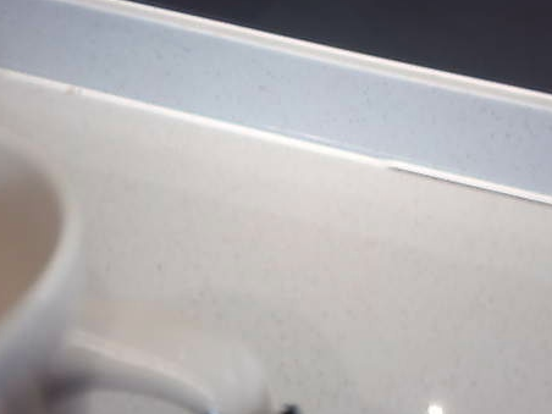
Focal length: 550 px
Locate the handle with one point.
(x=155, y=388)
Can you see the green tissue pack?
No.
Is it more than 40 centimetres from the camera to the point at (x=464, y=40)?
No.
